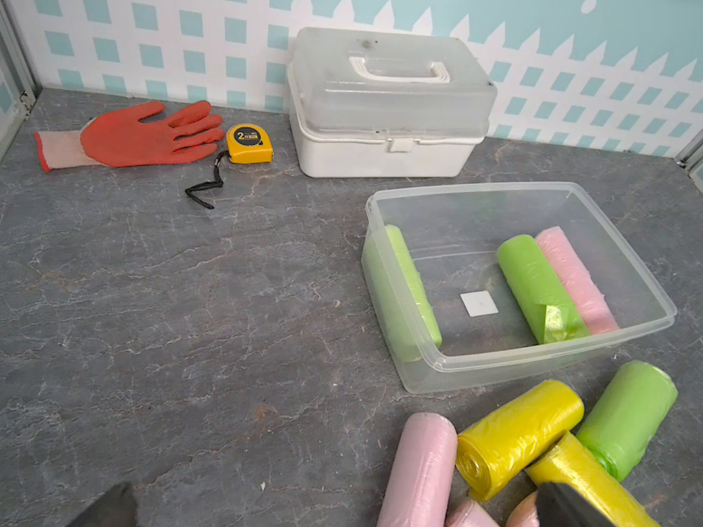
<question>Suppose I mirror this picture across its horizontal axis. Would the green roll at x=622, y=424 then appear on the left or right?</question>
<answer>right</answer>
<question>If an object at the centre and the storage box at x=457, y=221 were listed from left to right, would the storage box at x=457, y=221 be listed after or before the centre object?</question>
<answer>after</answer>
